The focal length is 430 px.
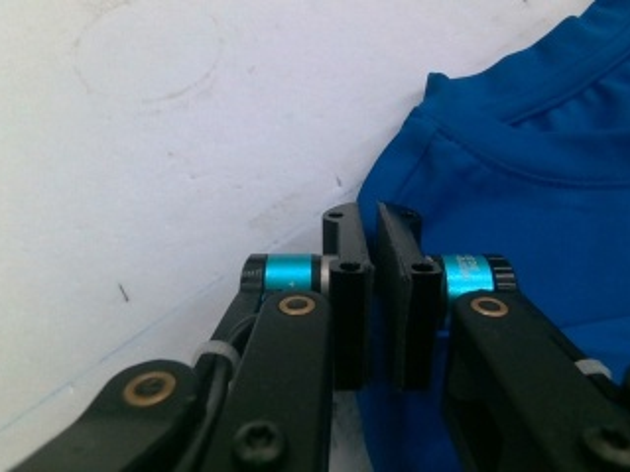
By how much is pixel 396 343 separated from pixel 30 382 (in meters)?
0.087

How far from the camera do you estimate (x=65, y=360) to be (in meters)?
0.105

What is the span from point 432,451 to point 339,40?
0.131m

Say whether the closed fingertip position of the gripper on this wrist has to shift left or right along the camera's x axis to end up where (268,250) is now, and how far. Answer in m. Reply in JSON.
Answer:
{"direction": "left", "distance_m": 0.027}

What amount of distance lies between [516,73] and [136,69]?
0.125 metres

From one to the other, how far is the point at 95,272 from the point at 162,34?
0.088 m

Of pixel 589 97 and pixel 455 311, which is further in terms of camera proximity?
pixel 589 97

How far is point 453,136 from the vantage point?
0.112 meters

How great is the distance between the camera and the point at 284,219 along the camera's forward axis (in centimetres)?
12.1

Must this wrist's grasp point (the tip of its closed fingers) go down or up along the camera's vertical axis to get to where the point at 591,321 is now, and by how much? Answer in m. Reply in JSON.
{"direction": "down", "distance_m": 0.017}

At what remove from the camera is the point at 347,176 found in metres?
0.127

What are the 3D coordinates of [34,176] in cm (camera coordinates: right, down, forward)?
(-8.2, -1.8, 12.7)

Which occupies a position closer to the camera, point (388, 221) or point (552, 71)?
point (388, 221)

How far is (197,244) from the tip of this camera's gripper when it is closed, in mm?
47

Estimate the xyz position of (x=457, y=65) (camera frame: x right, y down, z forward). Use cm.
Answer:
(4.9, -5.9, 14.5)

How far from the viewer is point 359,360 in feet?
0.276

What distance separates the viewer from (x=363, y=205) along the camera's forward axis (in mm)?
103

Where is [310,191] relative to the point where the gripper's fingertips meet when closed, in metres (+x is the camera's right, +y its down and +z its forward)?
(-0.015, -0.015, 0.014)

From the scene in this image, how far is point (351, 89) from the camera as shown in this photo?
141mm

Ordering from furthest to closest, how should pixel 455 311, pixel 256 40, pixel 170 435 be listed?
pixel 256 40 → pixel 455 311 → pixel 170 435

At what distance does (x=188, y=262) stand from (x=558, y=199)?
99mm

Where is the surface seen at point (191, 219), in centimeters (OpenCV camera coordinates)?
(-3.4, -0.5, 12.1)

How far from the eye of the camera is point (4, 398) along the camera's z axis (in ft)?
0.335

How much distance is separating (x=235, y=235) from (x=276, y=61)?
2.56 inches

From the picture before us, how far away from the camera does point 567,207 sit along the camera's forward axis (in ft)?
0.348

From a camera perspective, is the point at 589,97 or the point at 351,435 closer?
the point at 351,435

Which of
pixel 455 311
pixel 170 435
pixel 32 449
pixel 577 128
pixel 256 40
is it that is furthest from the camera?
pixel 256 40
